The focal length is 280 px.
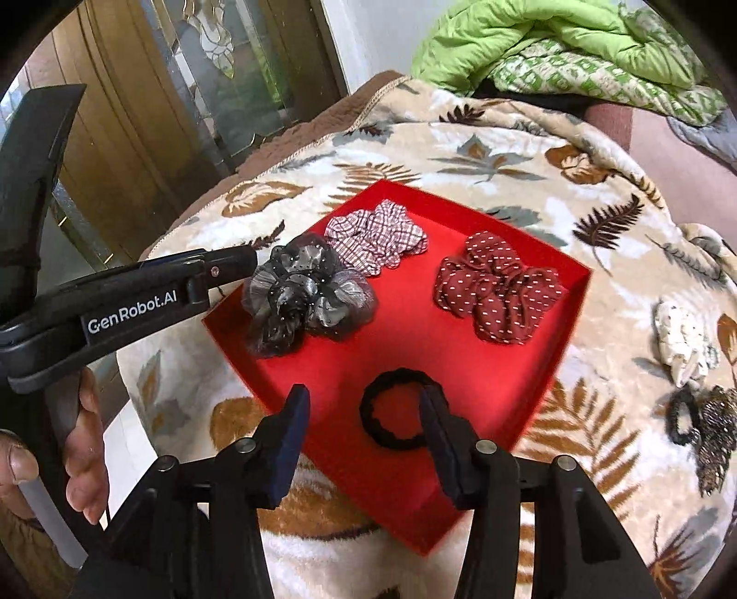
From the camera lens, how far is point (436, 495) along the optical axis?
0.141 meters

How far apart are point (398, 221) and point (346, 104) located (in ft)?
1.348

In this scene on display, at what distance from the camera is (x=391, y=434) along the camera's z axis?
16.6 cm

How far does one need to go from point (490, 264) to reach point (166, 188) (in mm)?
877

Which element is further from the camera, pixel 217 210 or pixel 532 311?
pixel 217 210

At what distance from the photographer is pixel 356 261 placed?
9.32 inches

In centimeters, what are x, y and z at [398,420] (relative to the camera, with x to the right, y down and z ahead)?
(2.2, 6.7, 17.3)

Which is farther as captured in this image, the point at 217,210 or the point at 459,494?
the point at 217,210

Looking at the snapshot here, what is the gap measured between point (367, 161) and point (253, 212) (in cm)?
19.4

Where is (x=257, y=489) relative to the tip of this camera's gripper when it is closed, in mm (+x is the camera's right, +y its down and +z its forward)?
(-30, 9, -68)

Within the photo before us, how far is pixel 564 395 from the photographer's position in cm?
15.7

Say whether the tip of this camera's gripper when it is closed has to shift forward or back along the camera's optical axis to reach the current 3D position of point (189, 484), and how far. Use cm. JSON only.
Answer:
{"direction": "back", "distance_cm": 6.9}

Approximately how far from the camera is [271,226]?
33.8 cm

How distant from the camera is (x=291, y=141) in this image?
1.636 feet

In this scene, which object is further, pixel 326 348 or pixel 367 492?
pixel 326 348

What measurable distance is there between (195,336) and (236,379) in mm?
86

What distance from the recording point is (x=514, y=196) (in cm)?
28.8

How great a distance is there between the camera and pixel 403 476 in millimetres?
152

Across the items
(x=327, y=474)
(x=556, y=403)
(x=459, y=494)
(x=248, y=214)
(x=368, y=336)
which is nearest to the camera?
(x=459, y=494)

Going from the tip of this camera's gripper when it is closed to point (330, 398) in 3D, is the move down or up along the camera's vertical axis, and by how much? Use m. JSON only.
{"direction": "down", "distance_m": 0.020}

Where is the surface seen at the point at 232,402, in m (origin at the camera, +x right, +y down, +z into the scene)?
(-0.106, 0.068, 0.203)

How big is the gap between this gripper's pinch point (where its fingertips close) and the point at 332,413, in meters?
0.066

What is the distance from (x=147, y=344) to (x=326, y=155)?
0.415m

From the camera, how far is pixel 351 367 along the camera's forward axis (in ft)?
0.663

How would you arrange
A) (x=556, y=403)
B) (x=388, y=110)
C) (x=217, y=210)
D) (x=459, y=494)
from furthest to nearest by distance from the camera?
(x=388, y=110), (x=217, y=210), (x=556, y=403), (x=459, y=494)

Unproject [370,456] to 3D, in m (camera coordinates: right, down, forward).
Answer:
(0.004, 0.088, 0.163)

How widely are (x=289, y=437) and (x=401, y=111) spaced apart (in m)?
0.560
